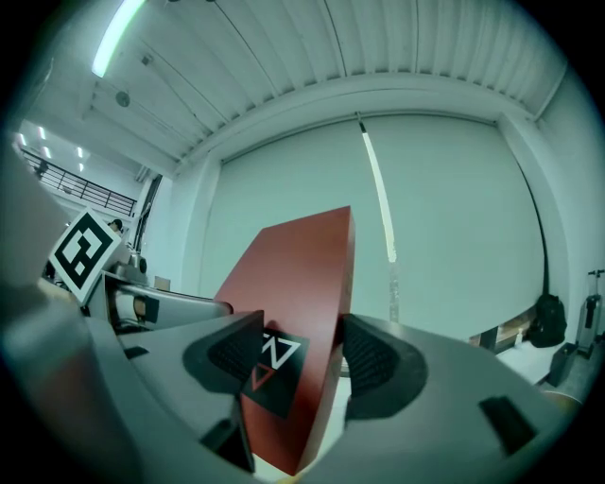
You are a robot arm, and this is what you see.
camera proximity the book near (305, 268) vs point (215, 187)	The book near (305, 268)
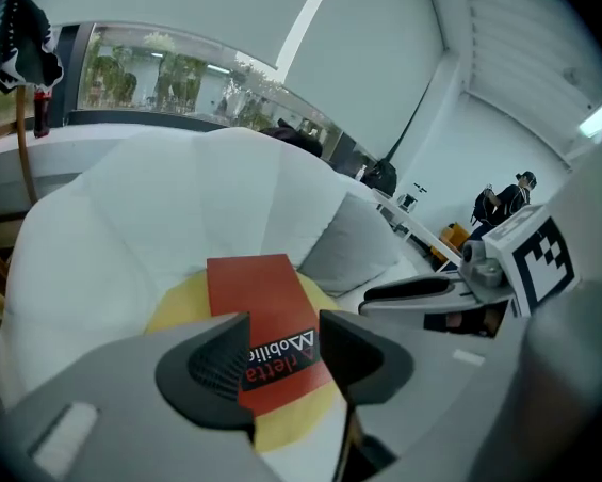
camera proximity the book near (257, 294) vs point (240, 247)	The book near (257, 294)
